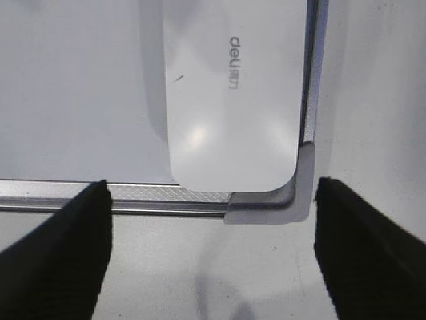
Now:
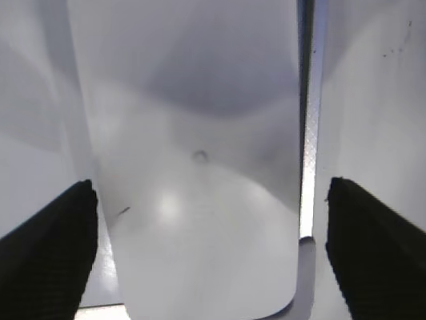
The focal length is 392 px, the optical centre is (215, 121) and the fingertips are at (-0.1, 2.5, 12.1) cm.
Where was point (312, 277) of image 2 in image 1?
[311, 174]
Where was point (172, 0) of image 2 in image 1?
out of view
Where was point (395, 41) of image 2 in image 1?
out of view
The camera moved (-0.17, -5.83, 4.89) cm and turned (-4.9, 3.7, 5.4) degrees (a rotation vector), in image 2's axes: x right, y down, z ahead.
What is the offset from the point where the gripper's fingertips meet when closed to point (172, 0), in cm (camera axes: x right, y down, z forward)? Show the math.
Match in image 1: out of view, so can't triangulate
Depth ≈ 10.4 cm
Right of the camera = (x - centre x) * depth / focal length = (172 - 215) * 10.4 / 392 = -1.1 cm
Down from the camera = (y - centre y) * depth / focal length = (0 - 121) * 10.4 / 392 = -3.2 cm
From the fingertips = (right, down, depth) - fingertips = (-1.1, -3.2, 10.4) - (-0.1, 2.5, 12.1) = (-1.0, -5.7, -1.7) cm
Between the fingers? no
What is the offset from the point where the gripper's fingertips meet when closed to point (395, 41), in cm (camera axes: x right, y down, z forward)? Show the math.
Match in image 1: out of view, so can't triangulate
Depth ≈ 15.4 cm
Right of the camera = (x - centre x) * depth / focal length = (395 - 215) * 15.4 / 392 = 7.1 cm
Down from the camera = (y - centre y) * depth / focal length = (41 - 121) * 15.4 / 392 = -3.1 cm
From the fingertips = (right, down, depth) - fingertips = (7.1, -3.1, 15.4) - (-0.1, 2.5, 12.1) = (7.2, -5.6, 3.3) cm
Between the fingers? no
